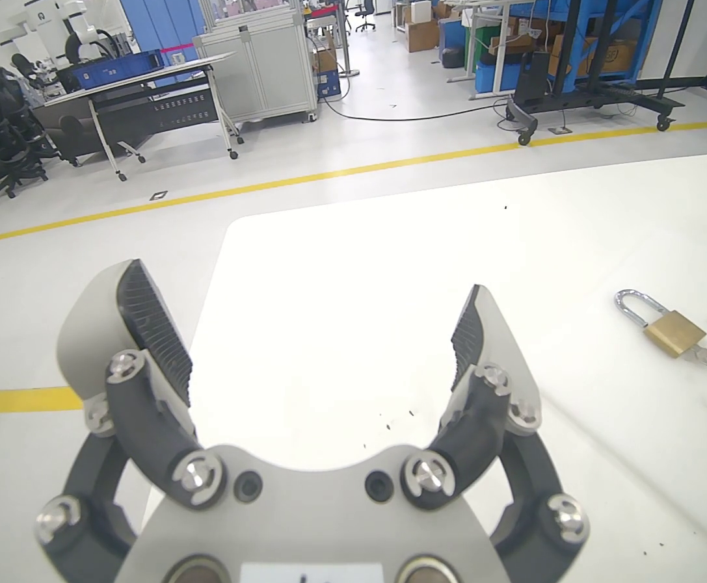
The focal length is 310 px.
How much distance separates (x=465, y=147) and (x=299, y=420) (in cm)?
224.2

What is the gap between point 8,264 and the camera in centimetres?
164.9

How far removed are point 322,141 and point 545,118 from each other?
162.9 centimetres

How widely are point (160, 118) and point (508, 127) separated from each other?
2.611 metres

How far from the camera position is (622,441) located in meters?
0.251

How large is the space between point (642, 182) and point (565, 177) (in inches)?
4.04

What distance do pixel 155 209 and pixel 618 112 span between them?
3245 mm

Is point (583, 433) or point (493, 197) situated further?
point (493, 197)

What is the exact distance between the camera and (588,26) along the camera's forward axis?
2120 millimetres

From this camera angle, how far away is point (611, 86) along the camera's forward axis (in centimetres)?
206.6

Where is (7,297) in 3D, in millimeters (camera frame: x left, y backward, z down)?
(1899, -1442, 49)

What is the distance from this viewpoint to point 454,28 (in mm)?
3669

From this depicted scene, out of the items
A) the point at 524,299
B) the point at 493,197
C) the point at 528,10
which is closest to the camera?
the point at 524,299

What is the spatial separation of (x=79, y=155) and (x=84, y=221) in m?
1.264

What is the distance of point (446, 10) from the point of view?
13.823ft

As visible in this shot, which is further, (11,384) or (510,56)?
(510,56)

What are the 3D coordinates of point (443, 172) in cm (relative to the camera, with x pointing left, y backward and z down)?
(-54.5, -190.0, -72.3)

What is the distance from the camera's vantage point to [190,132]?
2811 millimetres

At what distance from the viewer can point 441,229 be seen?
0.426 meters

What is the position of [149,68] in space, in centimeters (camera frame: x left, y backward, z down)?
(142.7, -188.8, -156.6)

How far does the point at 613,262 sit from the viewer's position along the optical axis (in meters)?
0.367

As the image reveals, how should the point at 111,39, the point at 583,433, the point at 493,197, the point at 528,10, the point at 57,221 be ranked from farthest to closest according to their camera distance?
the point at 528,10, the point at 111,39, the point at 57,221, the point at 493,197, the point at 583,433

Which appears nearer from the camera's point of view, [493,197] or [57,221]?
[493,197]
